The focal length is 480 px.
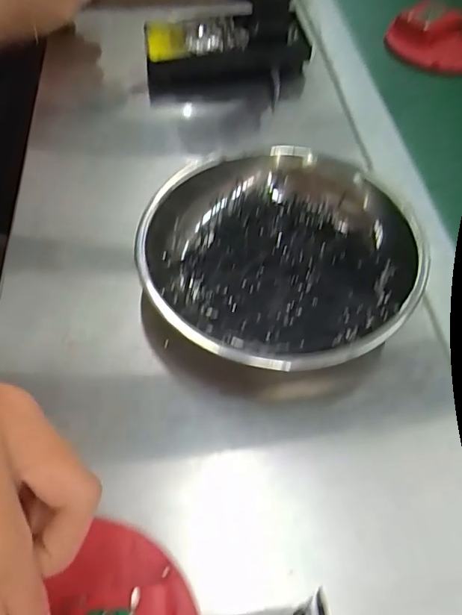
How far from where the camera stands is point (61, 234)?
0.84m

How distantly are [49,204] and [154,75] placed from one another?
1.268 feet

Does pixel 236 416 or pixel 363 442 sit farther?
pixel 236 416

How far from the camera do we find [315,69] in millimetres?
491

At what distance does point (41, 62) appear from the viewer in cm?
55.7

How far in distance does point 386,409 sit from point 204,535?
23.69 inches

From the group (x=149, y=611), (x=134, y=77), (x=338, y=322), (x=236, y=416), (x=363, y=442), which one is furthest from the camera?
(x=236, y=416)

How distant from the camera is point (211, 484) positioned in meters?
1.37

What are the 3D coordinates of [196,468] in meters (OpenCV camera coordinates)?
(-0.100, 0.463, 1.386)

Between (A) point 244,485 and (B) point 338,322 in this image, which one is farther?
(A) point 244,485

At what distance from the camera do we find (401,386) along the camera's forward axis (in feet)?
4.17

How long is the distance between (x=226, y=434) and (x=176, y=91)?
1.09 m

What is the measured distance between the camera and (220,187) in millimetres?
380

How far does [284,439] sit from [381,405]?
11.27 inches

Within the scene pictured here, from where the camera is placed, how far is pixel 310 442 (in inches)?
52.83

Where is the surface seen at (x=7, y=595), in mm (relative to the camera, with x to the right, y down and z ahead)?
(-80, 103, 173)

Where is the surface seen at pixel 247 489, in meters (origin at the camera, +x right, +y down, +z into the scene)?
(0.047, 0.507, 1.343)

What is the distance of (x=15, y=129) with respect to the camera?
0.66 meters

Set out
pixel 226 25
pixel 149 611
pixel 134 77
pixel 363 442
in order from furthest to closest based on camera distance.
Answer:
pixel 363 442 > pixel 134 77 > pixel 226 25 > pixel 149 611

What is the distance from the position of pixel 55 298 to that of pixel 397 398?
89.3cm

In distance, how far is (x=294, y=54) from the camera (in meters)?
0.48

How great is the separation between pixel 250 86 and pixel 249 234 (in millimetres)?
216
